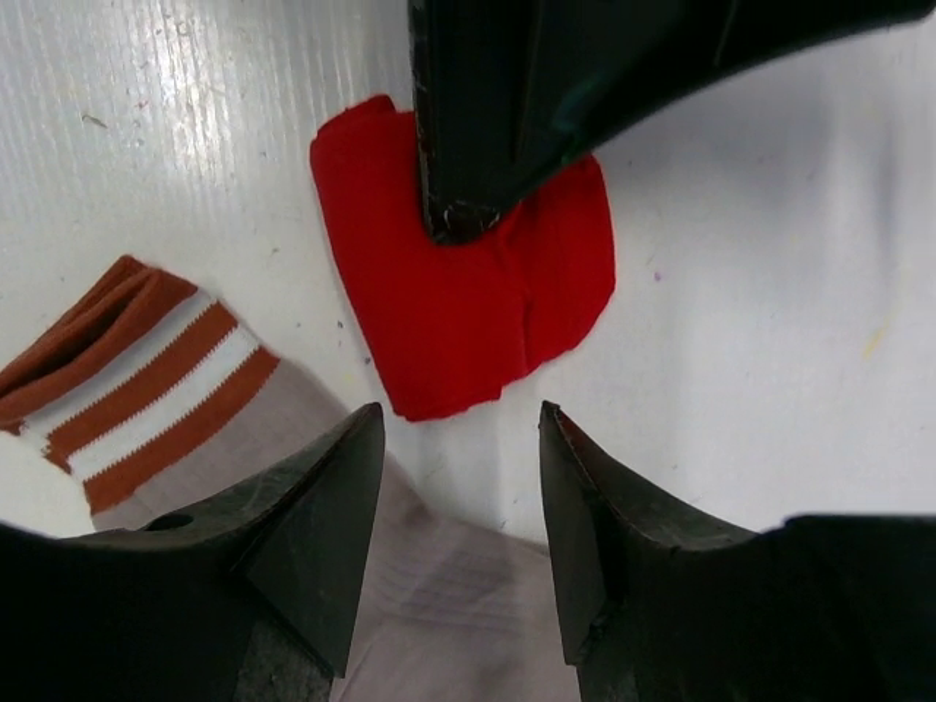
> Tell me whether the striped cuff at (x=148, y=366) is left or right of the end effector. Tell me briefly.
Left.
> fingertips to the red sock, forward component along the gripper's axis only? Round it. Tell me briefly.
4 cm along the approach axis.
